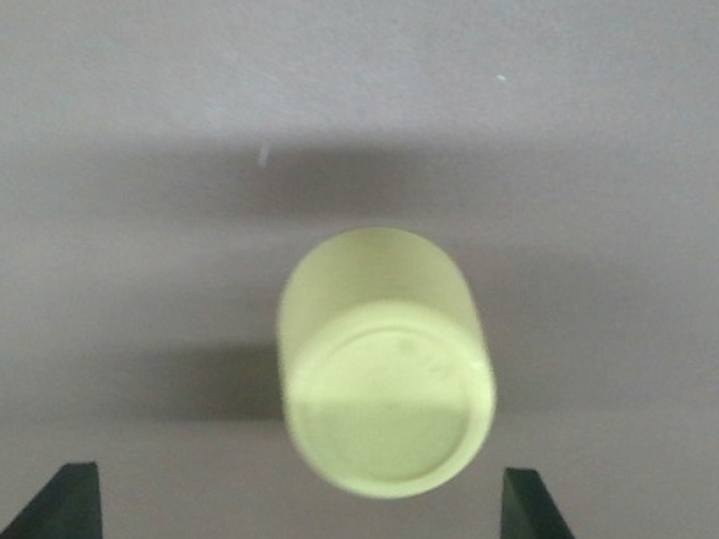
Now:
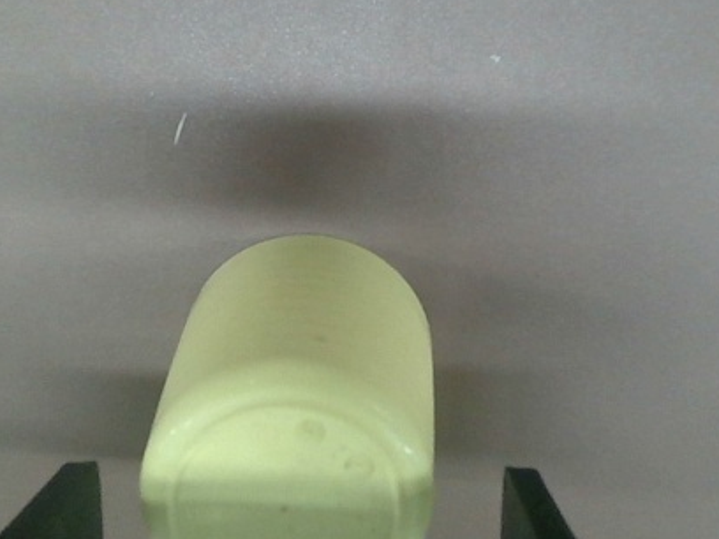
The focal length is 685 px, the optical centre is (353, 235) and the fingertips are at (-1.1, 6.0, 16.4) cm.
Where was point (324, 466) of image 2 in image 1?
[416, 372]
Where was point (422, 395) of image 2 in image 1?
[477, 328]
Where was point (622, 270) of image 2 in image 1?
[618, 233]
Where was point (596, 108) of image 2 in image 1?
[583, 108]
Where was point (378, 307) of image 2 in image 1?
[436, 271]
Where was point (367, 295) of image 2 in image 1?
[425, 260]
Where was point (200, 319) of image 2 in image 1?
[303, 290]
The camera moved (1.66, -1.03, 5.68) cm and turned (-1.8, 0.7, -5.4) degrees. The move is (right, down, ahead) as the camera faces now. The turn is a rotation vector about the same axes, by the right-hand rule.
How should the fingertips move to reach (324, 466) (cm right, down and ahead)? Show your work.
Same point in image 1: (416, 372)
Lens distortion: small
Without the rotation = (416, 372) rotated by (1.8, -0.7, 5.4) degrees = (395, 355)
Parallax in y = 355 - 466 = -111 px
Pixels from centre = 355 - 235 = 120 px
Depth = (focal length * move down - pixels from centre * move ahead) / parallax = (685 * (-1.03) - 120 * 5.68) / (-111) = (-705.55 - 681.6) / (-111) = -1387.15 / (-111) = 12.5 cm
Right of the camera = (x - centre x) * depth / focal length = (324 - 353) * 12.5 / 685 = -0.5 cm
Down from the camera = (y - centre y) * depth / focal length = (466 - 235) * 12.5 / 685 = 4.2 cm
Offset = (right, down, depth) - fingertips = (-0.5, 4.2, 12.5) - (-1.1, 6.0, 16.4) = (0.6, -1.8, -3.9) cm
Would the fingertips close on that exact spot? no
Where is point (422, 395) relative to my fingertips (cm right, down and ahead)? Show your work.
Same point in image 1: (477, 328)
Lens distortion: small
Without the rotation = (477, 328) rotated by (1.8, -0.7, 5.4) degrees = (460, 317)
Parallax in y = 317 - 395 = -78 px
Pixels from centre = 317 - 235 = 82 px
Depth = (focal length * move down - pixels from centre * move ahead) / parallax = (685 * (-1.03) - 82 * 5.68) / (-78) = (-705.55 - 465.76) / (-78) = -1171.31 / (-78) = 15.0 cm
Right of the camera = (x - centre x) * depth / focal length = (422 - 353) * 15.0 / 685 = 1.5 cm
Down from the camera = (y - centre y) * depth / focal length = (395 - 235) * 15.0 / 685 = 3.5 cm
Offset = (right, down, depth) - fingertips = (1.5, 3.5, 15.0) - (-1.1, 6.0, 16.4) = (2.6, -2.5, -1.4) cm
Would the fingertips close on that exact spot? no
